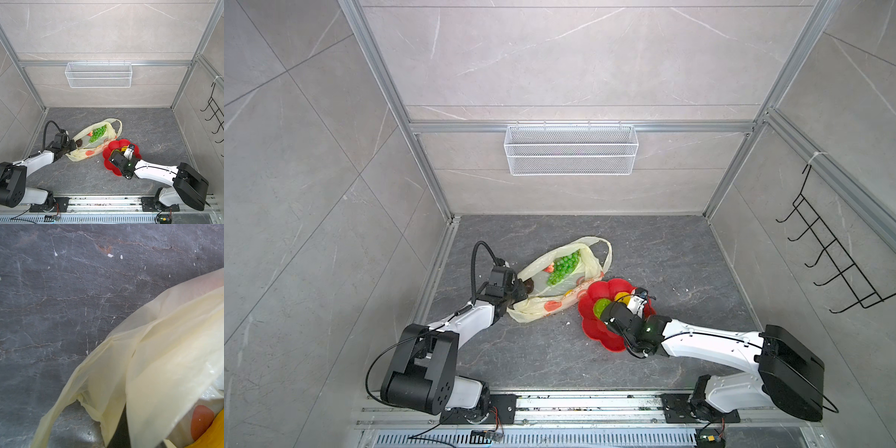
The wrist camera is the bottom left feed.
Question: Along the viewing direction, how far away is pixel (52, 333)? Round it. Write numbers in words.
Answer: Fourteen centimetres

Question: Along the viewing direction, how far away is pixel (28, 347)? Round it. Write numbers in words.
Answer: Thirteen centimetres

Question: Camera-to-pixel (205, 258) range? Round it. Write numbers in words.
Answer: Nineteen centimetres

